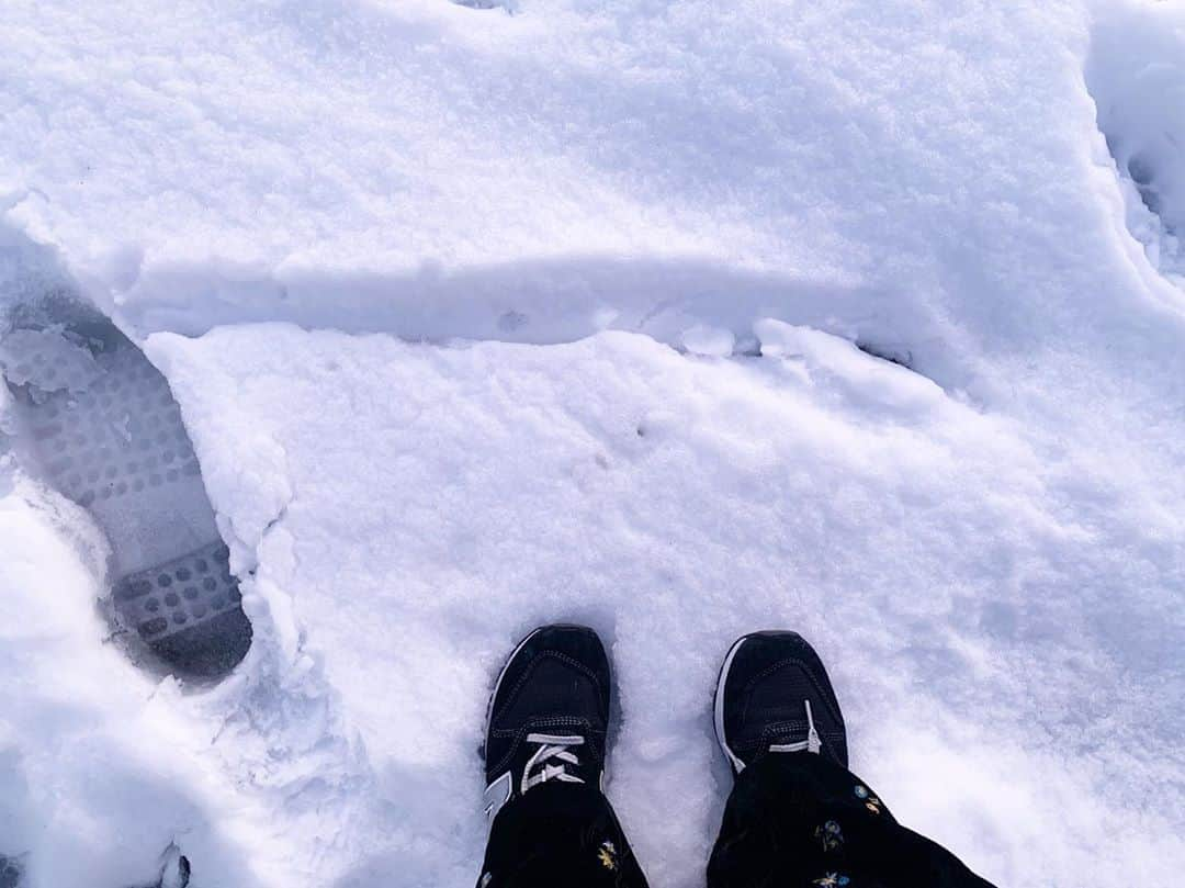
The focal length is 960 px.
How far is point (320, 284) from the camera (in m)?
0.761
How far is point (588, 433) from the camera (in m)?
0.758
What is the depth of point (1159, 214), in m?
0.816
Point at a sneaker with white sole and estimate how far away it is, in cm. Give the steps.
Pixel: (549, 714)
Edge pixels: (492, 820), (579, 626)
Size in the image = √((579 - 492)² + (820 - 626)²) = 213 px
Actual size ≈ 16.5 cm
Depth = focal length × actual size / size in the image = 960 × 16.5 / 213 = 74.4 cm
